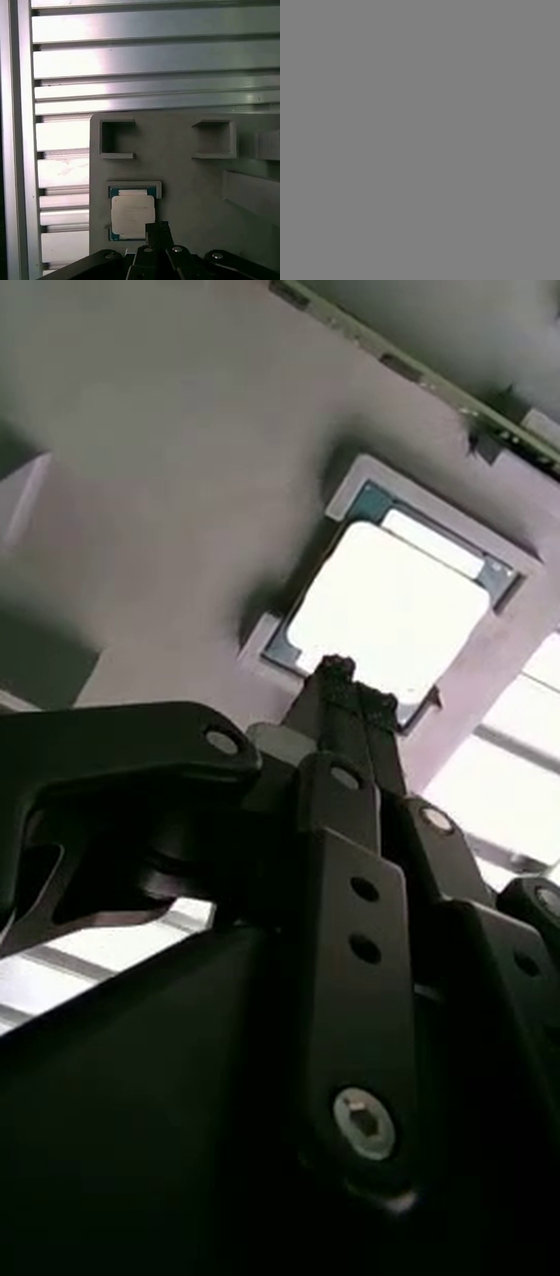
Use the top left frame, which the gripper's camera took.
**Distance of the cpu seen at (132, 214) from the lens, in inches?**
Roughly 9.0 inches from the viewpoint.

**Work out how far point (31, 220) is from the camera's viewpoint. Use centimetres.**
Depth: 24.9 centimetres.

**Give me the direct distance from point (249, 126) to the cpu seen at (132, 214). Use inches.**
Straight line: 6.1 inches.

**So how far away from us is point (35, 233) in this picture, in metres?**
0.249 metres.

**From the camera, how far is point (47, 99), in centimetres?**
Its depth is about 25.6 centimetres.

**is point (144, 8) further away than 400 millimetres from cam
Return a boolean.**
False

